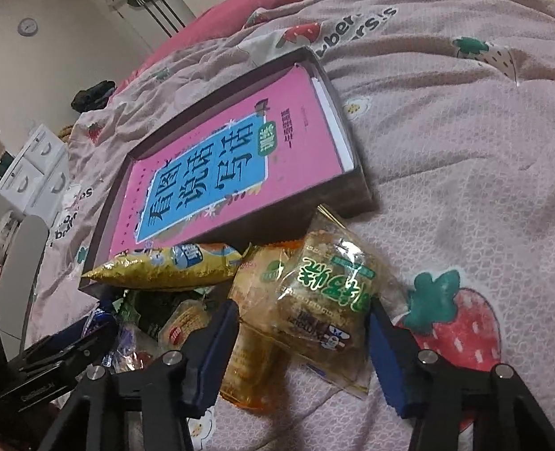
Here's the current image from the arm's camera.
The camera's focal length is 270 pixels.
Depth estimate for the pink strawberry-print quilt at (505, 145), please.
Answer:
4.3 in
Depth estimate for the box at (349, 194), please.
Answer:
5.8 in
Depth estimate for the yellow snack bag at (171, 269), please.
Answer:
6.0 in
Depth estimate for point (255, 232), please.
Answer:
6.6 in
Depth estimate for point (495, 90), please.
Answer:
5.3 in
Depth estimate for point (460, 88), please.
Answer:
6.2 in
